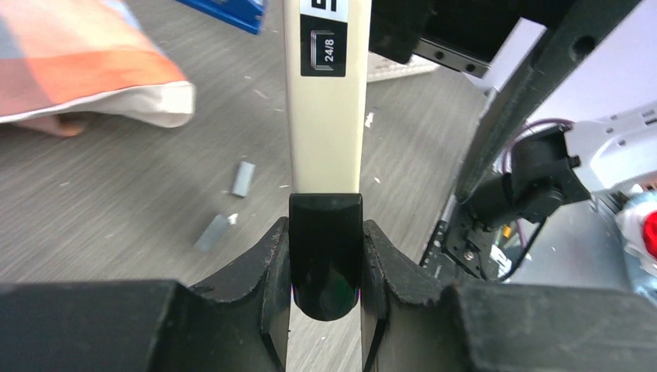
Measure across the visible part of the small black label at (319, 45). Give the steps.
Actual size ≈ 1.3 cm
Edge pixels: (301, 45), (346, 45)
Apparent size = 346 − 301 = 45 px
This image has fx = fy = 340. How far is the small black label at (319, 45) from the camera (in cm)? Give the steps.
Distance = focal length × actual size ÷ apparent size = 340 × 1.3 ÷ 45 = 9.8 cm
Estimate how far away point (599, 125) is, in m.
0.334
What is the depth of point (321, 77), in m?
0.098
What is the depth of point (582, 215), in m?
0.622
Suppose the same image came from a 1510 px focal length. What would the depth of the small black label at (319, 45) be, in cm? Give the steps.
Distance = focal length × actual size ÷ apparent size = 1510 × 1.3 ÷ 45 = 43.6 cm
